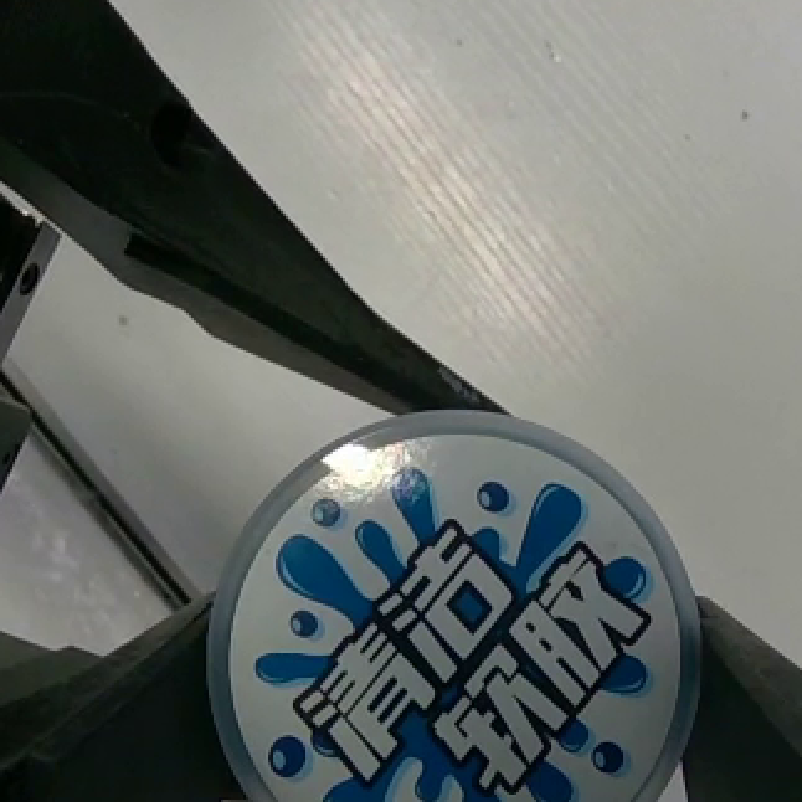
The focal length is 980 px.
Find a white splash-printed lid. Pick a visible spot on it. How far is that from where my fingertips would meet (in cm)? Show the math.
Where the fingertips would meet: at (455, 617), depth: about 14.9 cm
White splash-printed lid: at (453, 646), depth: about 12.5 cm
Ahead = object depth - fingertip depth = 12.5 - 14.9 = -2.4 cm
Right of the fingertips: about 0.1 cm
Down from the fingertips: about 0.1 cm
Distance = sqrt(ahead^2 + right^2 + down^2) = sqrt((-2.4)^2 + 0.1^2 + 0.1^2) = 2.4 cm
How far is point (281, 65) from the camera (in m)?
0.37
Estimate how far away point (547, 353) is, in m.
0.37
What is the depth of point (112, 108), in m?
0.11
